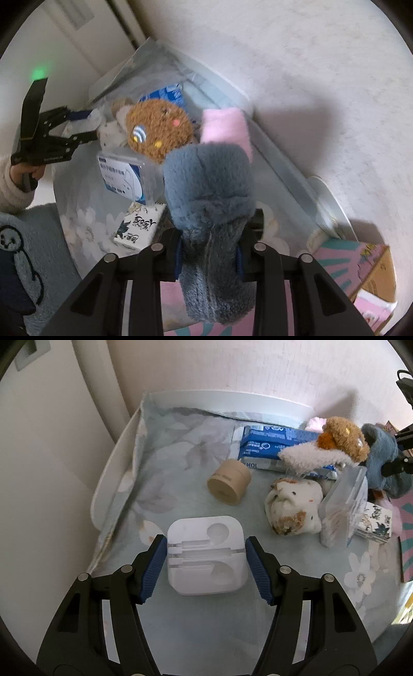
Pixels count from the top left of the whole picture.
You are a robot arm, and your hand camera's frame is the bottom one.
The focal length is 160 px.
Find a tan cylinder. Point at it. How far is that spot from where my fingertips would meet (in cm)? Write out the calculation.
Where the fingertips would meet: pixel (205, 544), depth ≈ 13.1 cm
Tan cylinder: pixel (230, 485), depth ≈ 13.2 cm
Ahead = object depth - fingertip depth = 13.2 - 13.1 = 0.1 cm
Right of the fingertips ≈ 2.0 cm
Down from the fingertips ≈ -5.0 cm
Total distance = √(ahead² + right² + down²) = √(0.1² + 2.0² + (-5.0)²) = 5.4 cm
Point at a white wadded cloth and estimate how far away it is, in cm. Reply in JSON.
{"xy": [294, 505], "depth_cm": 11.4}
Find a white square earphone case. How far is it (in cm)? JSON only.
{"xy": [207, 555], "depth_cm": 10.6}
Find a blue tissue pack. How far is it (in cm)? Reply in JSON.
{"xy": [268, 443], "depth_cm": 16.1}
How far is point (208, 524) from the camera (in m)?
0.117
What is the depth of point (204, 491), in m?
0.158
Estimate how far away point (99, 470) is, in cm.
18.1
